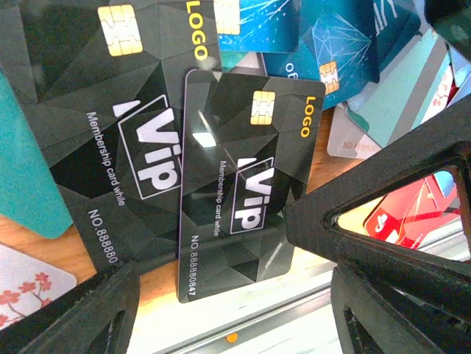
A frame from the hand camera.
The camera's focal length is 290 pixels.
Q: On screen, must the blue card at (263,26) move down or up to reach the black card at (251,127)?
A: Down.
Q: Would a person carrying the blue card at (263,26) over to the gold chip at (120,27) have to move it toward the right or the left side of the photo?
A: Left.
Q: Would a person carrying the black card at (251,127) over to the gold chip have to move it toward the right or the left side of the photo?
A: Left.
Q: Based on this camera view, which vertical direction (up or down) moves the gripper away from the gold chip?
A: Down.
